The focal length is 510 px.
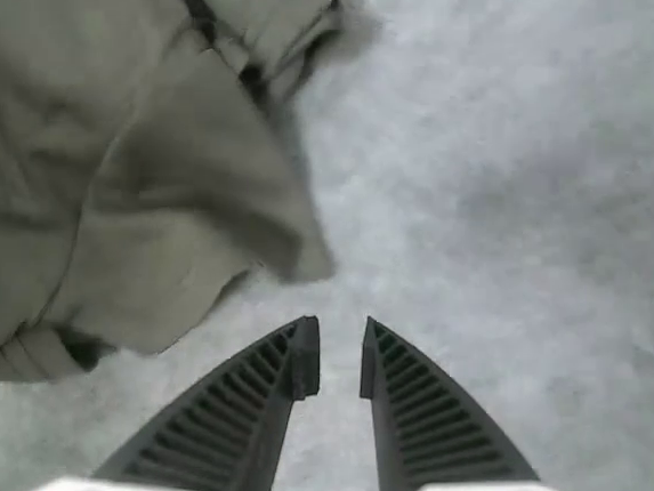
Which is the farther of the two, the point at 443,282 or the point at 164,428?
the point at 443,282

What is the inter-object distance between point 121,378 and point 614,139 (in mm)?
227

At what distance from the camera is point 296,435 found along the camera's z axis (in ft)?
0.717

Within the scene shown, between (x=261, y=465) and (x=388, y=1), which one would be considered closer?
(x=261, y=465)

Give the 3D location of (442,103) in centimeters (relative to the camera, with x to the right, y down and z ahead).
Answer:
(4.7, -5.8, 20.8)

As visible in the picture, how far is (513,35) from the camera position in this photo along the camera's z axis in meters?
0.205

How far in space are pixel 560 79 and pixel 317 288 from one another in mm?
130

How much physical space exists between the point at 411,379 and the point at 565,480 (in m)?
0.145

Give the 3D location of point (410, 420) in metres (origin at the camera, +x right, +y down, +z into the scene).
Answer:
(0.016, 0.033, 0.095)

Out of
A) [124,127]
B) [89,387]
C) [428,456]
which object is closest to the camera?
[428,456]

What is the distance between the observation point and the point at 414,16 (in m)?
0.208

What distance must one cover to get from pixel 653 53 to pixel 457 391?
0.582 feet

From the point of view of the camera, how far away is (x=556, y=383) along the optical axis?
8.14 inches

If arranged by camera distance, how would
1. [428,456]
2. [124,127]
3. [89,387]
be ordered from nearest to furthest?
1. [428,456]
2. [124,127]
3. [89,387]

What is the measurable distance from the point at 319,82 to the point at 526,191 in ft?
0.313

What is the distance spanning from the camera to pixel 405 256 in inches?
8.30

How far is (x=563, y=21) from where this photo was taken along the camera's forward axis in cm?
20.3

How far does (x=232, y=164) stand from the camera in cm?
21.1

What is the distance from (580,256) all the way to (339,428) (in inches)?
4.80

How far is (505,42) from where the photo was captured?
0.673 feet

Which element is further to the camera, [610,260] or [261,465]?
[610,260]

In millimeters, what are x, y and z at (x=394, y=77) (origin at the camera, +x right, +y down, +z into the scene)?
(28, -69, 210)

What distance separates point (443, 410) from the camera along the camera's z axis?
0.321ft
